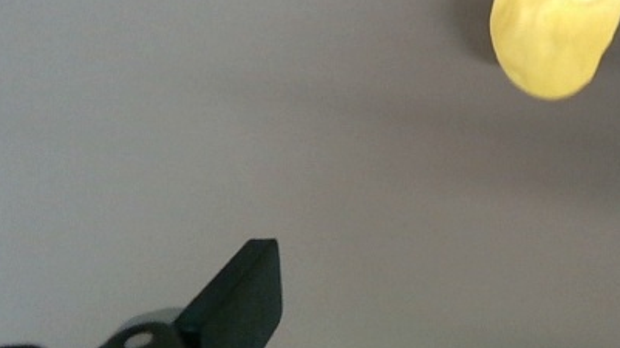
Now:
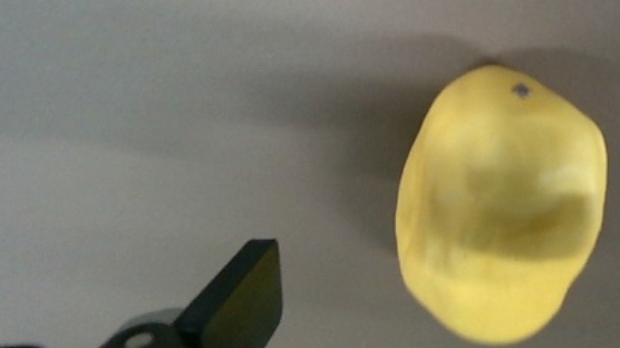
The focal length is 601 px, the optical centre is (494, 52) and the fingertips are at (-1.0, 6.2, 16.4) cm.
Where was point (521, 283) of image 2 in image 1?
[572, 46]
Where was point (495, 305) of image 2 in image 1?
[554, 62]
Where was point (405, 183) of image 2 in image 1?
out of view
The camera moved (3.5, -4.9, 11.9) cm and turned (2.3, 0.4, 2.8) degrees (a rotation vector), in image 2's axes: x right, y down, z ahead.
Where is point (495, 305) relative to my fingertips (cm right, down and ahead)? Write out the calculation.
Same point in image 1: (554, 62)
Lens distortion: small
With the camera's turn undone = (554, 62) rotated by (-2.3, -0.4, -2.8) degrees = (551, 83)
Shift in y = 83 − 305 = -222 px
Pixels from centre = 83 − 52 = 31 px
Depth = (focal length × move down − pixels from centre × move ahead) / shift = (601 × (-4.9) − 31 × 11.9) / (-222) = (-2944.9 − 368.9) / (-222) = -3313.8 / (-222) = 14.9 cm
Right of the camera = (x − centre x) × depth / focal length = (495 − 494) × 14.9 / 601 = 0.0 cm
Down from the camera = (y − centre y) × depth / focal length = (305 − 52) × 14.9 / 601 = 6.3 cm
From the fingertips = (right, down, depth) − fingertips = (0.0, 6.3, 14.9) − (-1.0, 6.2, 16.4) = (1.0, 0.1, -1.5) cm
Between the fingers? yes
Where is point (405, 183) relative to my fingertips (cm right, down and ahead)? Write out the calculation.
Same point in image 1: out of view, so can't triangulate
Estimated depth ≈ 17.0 cm
Right of the camera = (x − centre x) × depth / focal length = (405 − 494) × 17.0 / 601 = -2.5 cm
Down from the camera = (y − centre y) × depth / focal length = (183 − 52) × 17.0 / 601 = 3.7 cm
From the fingertips = (right, down, depth) − fingertips = (-2.5, 3.7, 17.0) − (-1.0, 6.2, 16.4) = (-1.5, -2.5, 0.6) cm
Between the fingers? no
